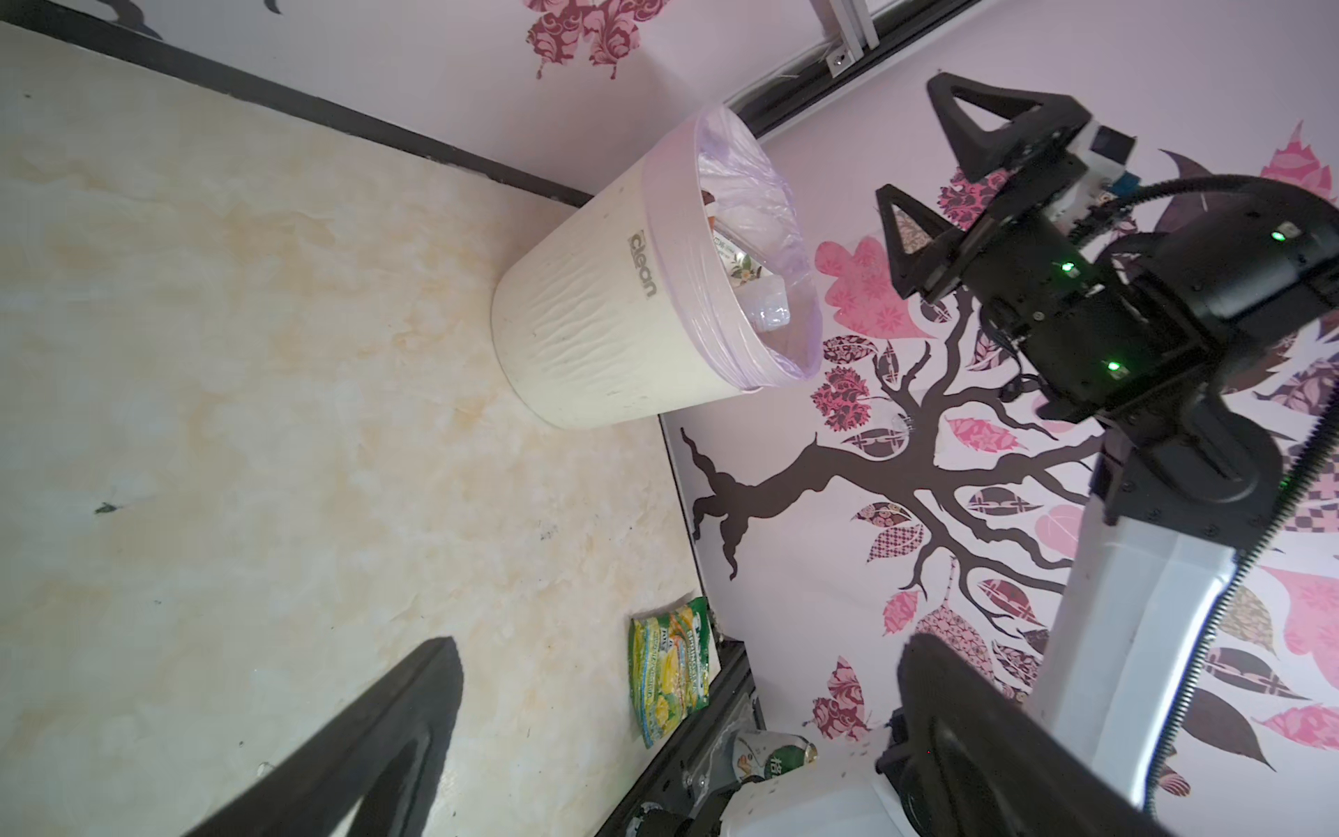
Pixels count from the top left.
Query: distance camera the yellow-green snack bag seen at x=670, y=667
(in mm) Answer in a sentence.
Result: The estimated depth of the yellow-green snack bag seen at x=670, y=667 from the camera is 602 mm.
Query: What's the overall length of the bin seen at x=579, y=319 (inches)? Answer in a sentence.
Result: The true length of the bin seen at x=579, y=319, not its pixel size, is 14.5 in.
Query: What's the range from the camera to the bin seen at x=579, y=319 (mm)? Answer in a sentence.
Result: The estimated depth of the bin seen at x=579, y=319 from the camera is 445 mm.
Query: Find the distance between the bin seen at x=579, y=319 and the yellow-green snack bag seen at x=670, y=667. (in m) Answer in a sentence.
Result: Taking depth into account, the bin seen at x=579, y=319 and the yellow-green snack bag seen at x=670, y=667 are 0.432 m apart.
